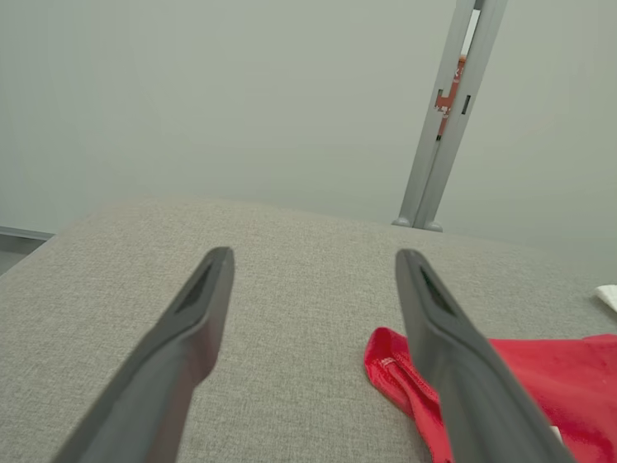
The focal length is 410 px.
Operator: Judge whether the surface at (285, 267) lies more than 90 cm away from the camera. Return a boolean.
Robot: False
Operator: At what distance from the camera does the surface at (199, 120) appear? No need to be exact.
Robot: 78 cm.
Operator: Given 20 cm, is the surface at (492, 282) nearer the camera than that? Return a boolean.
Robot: False
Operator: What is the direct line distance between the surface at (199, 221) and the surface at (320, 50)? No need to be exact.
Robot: 44 cm.
